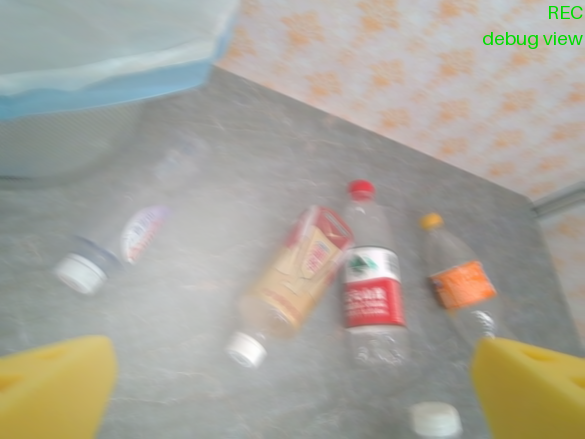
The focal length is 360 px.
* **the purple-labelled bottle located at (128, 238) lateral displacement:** left 13.5 centimeters
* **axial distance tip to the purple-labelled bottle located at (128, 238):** 18.7 centimeters
